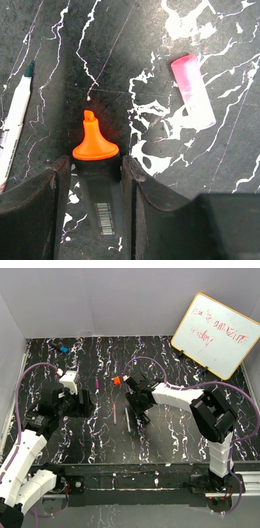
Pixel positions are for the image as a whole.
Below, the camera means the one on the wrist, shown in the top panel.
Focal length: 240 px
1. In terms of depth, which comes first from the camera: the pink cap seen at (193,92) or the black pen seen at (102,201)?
The pink cap.
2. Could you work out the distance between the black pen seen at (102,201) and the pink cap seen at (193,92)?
8.4 cm.
